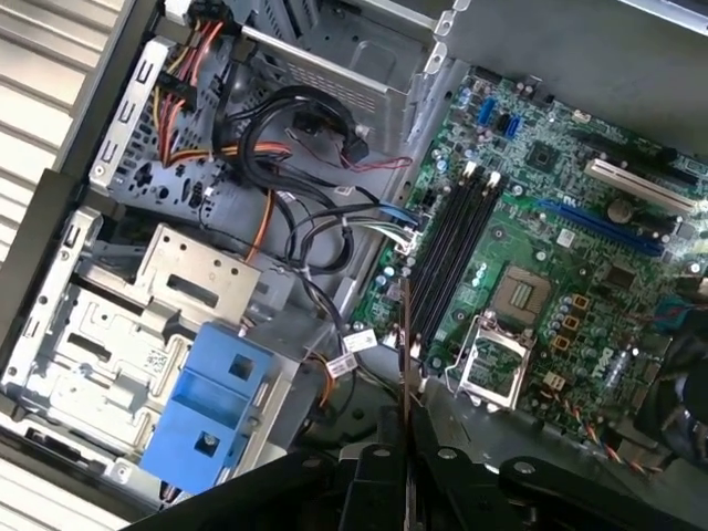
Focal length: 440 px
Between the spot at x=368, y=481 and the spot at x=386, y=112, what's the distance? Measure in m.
0.224

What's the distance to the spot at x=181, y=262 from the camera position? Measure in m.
0.223

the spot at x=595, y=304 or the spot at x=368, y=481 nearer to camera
spot at x=368, y=481

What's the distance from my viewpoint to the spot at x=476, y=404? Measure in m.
0.330

